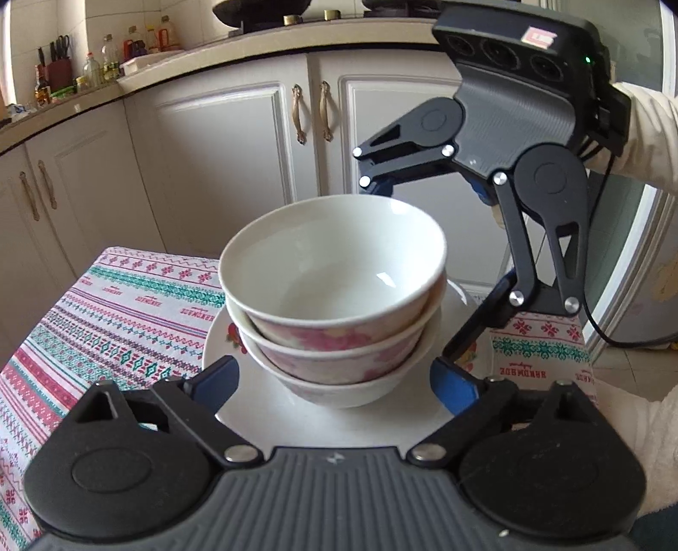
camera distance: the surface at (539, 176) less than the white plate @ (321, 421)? yes
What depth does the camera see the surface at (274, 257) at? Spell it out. one hundred seventy millimetres
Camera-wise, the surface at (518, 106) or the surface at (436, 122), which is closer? the surface at (518, 106)
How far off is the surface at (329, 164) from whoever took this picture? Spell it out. seven hundred thirty-four millimetres
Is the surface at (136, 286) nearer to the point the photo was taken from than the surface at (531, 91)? no
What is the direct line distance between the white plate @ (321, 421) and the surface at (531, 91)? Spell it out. two hundred twenty-eight millimetres
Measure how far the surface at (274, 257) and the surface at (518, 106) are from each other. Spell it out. one hundred sixty-three millimetres
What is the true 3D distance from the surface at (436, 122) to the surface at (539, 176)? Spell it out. seventy-nine millimetres
